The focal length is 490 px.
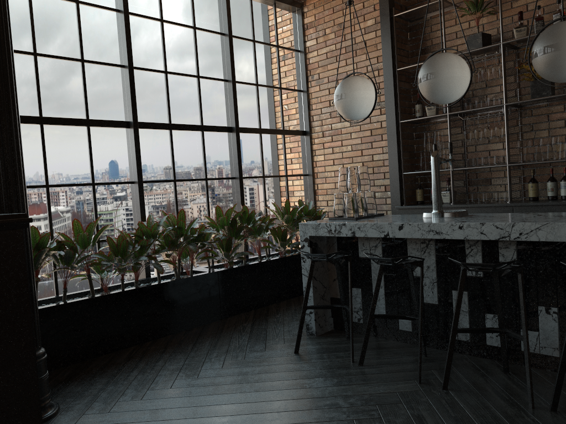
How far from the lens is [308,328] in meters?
3.91

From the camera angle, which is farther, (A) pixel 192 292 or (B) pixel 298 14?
(B) pixel 298 14

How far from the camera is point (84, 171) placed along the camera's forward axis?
14.0 ft

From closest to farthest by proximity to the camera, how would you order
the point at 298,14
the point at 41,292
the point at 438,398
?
1. the point at 438,398
2. the point at 41,292
3. the point at 298,14

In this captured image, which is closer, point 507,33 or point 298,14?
point 507,33

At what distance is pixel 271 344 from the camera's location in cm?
374

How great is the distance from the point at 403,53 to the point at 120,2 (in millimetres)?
3037

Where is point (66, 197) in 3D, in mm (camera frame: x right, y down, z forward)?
(-1833, -124, 4142)

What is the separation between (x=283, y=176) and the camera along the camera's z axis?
19.7 ft

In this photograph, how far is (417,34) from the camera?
18.2ft

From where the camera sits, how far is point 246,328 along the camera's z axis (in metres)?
4.21

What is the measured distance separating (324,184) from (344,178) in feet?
7.36

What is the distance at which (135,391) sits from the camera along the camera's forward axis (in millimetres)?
3013

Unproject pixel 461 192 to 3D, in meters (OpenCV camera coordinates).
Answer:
(1.95, -0.21, 5.35)

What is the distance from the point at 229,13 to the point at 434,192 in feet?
10.6

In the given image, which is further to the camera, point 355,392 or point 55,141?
point 55,141

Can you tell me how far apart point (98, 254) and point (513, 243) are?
3020 millimetres

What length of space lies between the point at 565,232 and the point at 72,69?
390cm

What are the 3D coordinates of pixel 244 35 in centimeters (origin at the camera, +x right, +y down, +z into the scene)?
(-44, -202, 559)

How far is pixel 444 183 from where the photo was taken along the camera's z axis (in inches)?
216

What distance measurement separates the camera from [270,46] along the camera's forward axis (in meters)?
5.89

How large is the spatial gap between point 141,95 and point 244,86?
1.33 m

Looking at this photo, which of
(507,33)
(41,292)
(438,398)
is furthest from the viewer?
(507,33)
